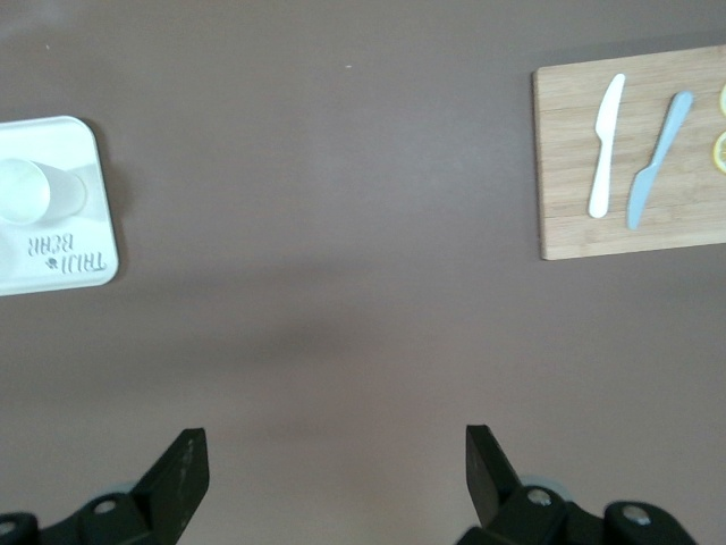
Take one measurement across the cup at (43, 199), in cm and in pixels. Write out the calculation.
True size: about 6.5 cm
Opposite edges: (43, 165), (43, 220)
Size in pixels = 220 - 165 = 55 px
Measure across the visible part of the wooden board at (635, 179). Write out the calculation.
True size: about 23.8 cm
Opposite edges: (628, 56), (639, 250)
Size in pixels = sqrt((639 - 628)^2 + (250 - 56)^2) = 194 px
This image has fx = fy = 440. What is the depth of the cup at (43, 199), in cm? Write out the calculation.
Depth = focal length * true size / size in pixels = 440 * 6.5 / 55 = 52.0 cm
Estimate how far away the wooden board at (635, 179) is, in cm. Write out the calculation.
Depth = focal length * true size / size in pixels = 440 * 23.8 / 194 = 54.0 cm
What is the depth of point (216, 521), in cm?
64.4
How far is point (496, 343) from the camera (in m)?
0.595
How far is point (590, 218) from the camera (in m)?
0.558
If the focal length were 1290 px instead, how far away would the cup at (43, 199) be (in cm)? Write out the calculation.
Depth = focal length * true size / size in pixels = 1290 * 6.5 / 55 = 152.5 cm
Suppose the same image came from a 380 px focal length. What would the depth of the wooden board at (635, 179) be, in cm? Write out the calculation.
Depth = focal length * true size / size in pixels = 380 * 23.8 / 194 = 46.6 cm
